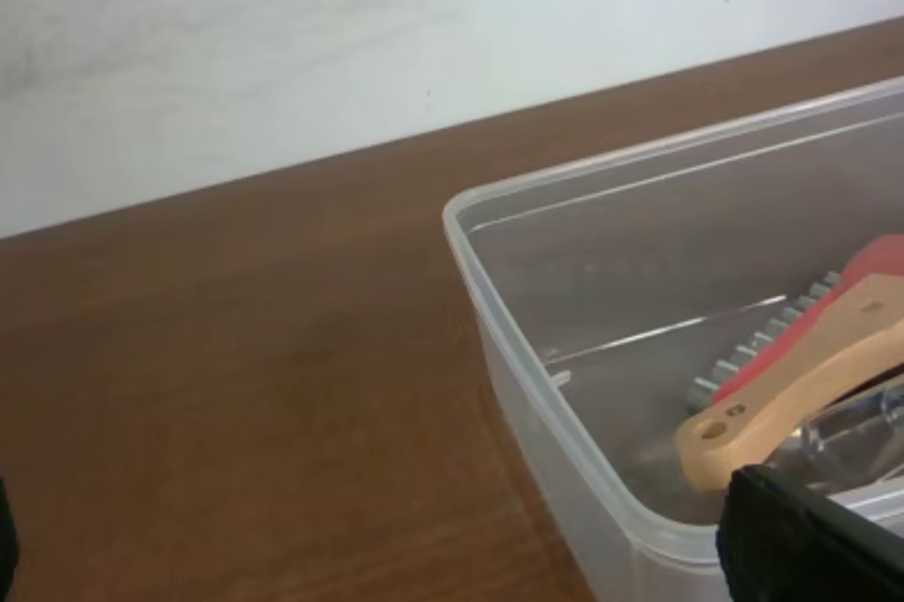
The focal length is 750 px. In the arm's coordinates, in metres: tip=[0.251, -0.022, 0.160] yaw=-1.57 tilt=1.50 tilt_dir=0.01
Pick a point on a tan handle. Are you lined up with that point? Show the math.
Tan handle: pixel (868, 334)
Going straight down, the gripper lands: below the picture
Gap right in the picture ≈ 0.170 m
Gap up in the picture ≈ 0.164 m
Picture right, in the arm's axes = (cos(yaw), sin(yaw)) = (cos(-1.57), sin(-1.57)) = (0.001, -1.000)
Picture up, in the arm's axes = (-sin(yaw), cos(yaw)) = (1.000, 0.001)
Move = gap right * picture right + gap up * picture up = 0.170 * (0.001, -1.000) + 0.164 * (1.000, 0.001) = (0.164, -0.170) m
New position = tip + move = (0.251, -0.022) + (0.164, -0.170) = (0.415, -0.192) m
Length of the move = sqrt(0.164^2 + (-0.170)^2) = 0.236 m
Lined up (within 0.02 m)? 0.236 >= 0.02, so no
